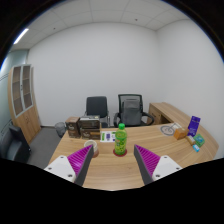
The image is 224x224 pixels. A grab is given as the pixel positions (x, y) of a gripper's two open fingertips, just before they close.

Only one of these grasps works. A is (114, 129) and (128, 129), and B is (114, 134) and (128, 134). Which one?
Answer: A

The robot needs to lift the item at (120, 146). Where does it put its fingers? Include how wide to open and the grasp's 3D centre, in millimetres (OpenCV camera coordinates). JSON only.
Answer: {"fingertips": [[114, 129], [128, 130]], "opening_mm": 69, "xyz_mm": [44, 95, 434]}

